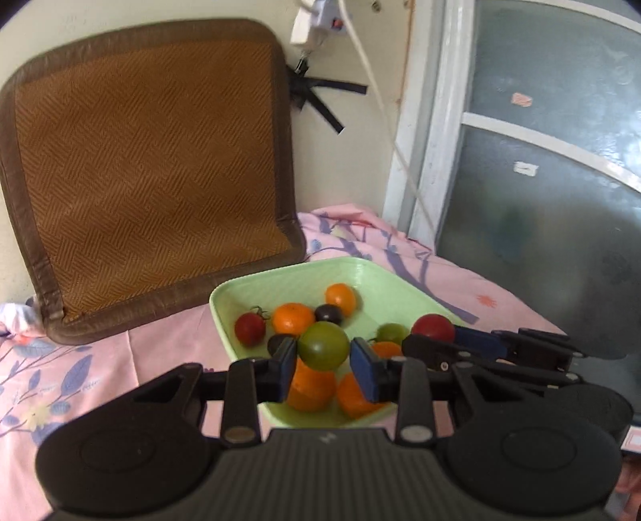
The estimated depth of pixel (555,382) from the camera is 10.6 centimeters.
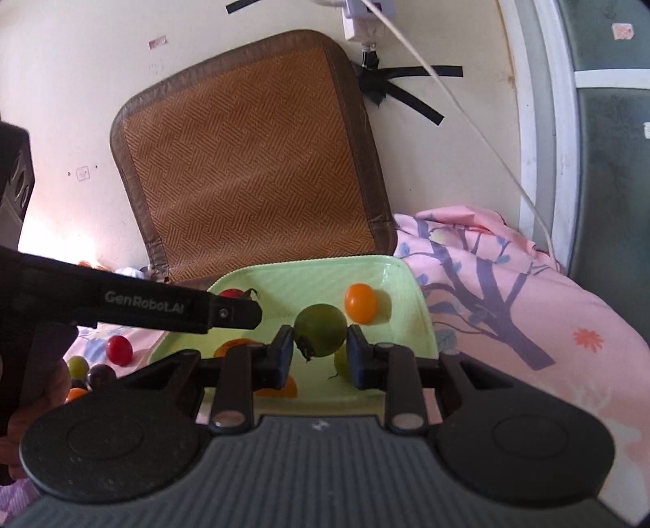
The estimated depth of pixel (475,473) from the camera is 3.8 centimeters.
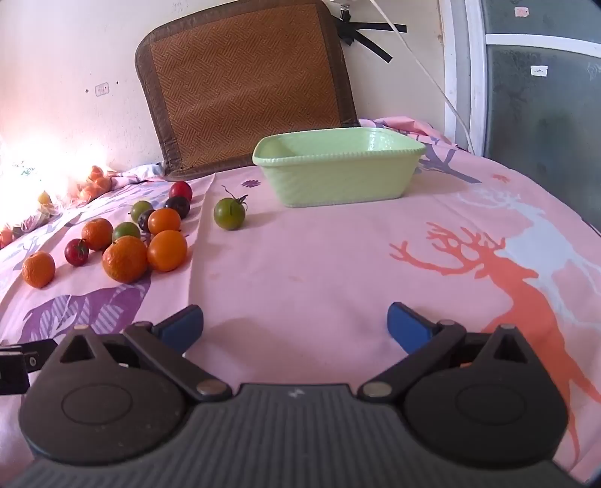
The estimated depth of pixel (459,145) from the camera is 54.5 centimeters.
